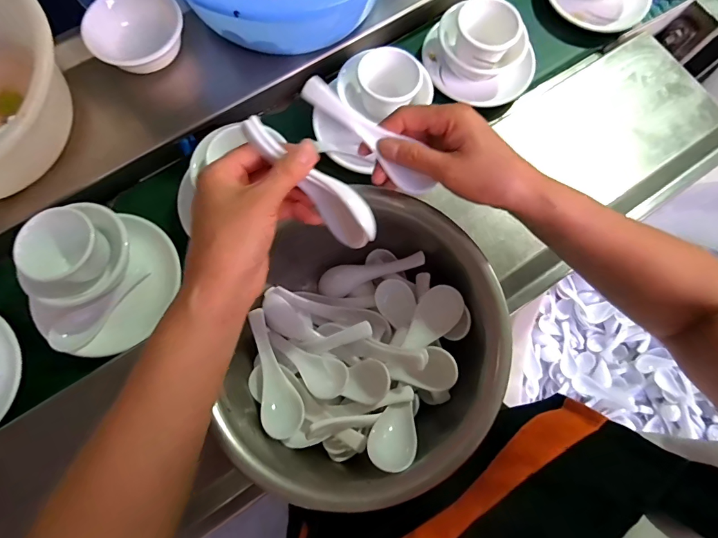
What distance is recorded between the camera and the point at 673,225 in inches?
32.09

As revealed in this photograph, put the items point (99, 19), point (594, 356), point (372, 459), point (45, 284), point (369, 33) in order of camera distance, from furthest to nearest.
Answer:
point (594, 356) → point (369, 33) → point (99, 19) → point (45, 284) → point (372, 459)

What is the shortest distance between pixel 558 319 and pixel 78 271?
83.8 centimetres

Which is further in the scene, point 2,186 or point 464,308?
point 2,186

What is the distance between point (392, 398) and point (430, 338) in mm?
63

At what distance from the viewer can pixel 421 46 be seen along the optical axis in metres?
0.518

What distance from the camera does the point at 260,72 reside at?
21.31 inches

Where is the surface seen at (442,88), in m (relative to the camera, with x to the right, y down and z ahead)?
(0.113, -0.242, 0.520)

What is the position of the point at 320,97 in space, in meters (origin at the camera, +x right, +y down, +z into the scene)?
(-0.027, -0.121, 0.275)

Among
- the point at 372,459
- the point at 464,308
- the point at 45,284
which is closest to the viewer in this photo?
the point at 372,459

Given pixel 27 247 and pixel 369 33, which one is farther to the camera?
pixel 369 33

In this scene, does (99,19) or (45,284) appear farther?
(99,19)

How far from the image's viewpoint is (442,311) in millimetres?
346

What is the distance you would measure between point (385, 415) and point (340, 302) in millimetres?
118

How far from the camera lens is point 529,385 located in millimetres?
825

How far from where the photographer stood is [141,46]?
0.478 meters

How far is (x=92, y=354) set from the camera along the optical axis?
0.424 metres

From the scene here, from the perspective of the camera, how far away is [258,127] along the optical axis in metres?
0.265

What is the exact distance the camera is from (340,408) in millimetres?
339

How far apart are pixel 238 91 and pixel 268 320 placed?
0.360 metres

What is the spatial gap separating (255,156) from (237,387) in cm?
19.7

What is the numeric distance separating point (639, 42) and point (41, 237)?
75.2 cm

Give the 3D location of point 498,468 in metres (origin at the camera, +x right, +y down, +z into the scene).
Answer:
(0.093, 0.134, 0.260)
